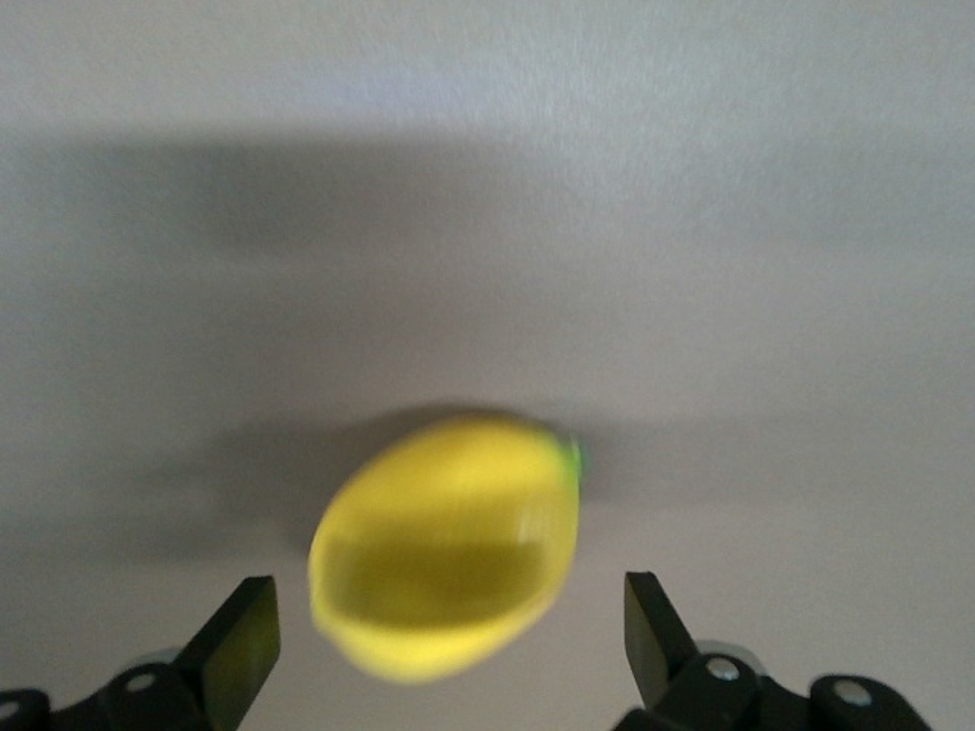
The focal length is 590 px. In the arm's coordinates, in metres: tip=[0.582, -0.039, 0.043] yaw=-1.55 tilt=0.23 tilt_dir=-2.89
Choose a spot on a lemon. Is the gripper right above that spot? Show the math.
Lemon: pixel (445, 564)
Spot straight below the gripper: (452, 561)
Error right in the image ≈ -0.002 m
Error up in the image ≈ -0.001 m
Image right, in the arm's axes = (cos(yaw), sin(yaw)) = (cos(-1.55), sin(-1.55)) = (0.021, -1.000)
Image up, in the arm's axes = (-sin(yaw), cos(yaw)) = (1.000, 0.021)
Move = error right * image right + error up * image up = -0.002 * (0.021, -1.000) + (-0.001) * (1.000, 0.021) = (-0.001, 0.002) m
Goal = tip + move = (0.582, -0.039) + (-0.001, 0.002) = (0.581, -0.037) m
Distance to move = sqrt((-0.001)^2 + 0.002^2) = 0.002 m
Lined up (within 0.02 m)? 0.002 < 0.02, so yes
